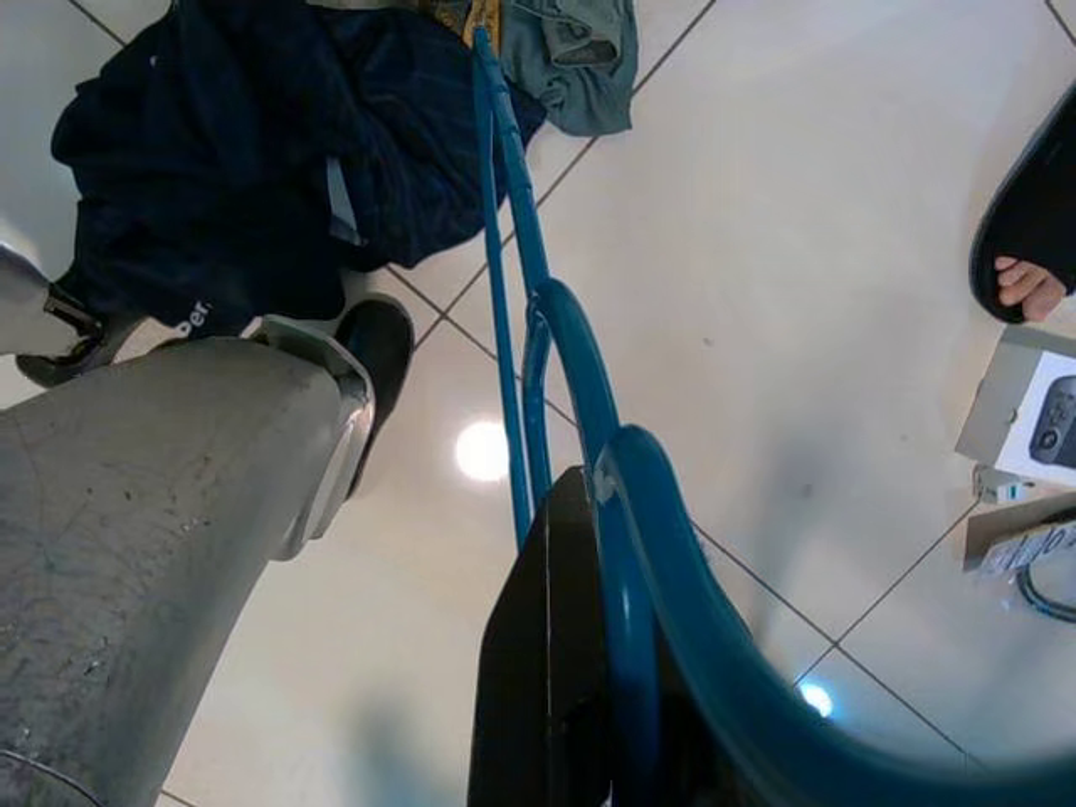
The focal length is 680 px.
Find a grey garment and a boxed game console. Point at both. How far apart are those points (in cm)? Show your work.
Grey garment: at (569, 51), depth ~ 55.8 cm
Boxed game console: at (1017, 432), depth ~ 67.6 cm
Offset across the image ~ 55.8 cm
Depth offset = 67.6 - 55.8 = 11.8 cm
Total distance = sqrt(offset across the image**2 + depth offset**2) = sqrt(55.8**2 + 11.8**2) = 57.0 cm
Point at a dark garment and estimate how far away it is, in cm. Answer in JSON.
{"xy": [204, 135], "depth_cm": 48.3}
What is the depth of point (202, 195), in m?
0.499
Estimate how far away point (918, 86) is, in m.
0.622
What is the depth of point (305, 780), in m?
0.735
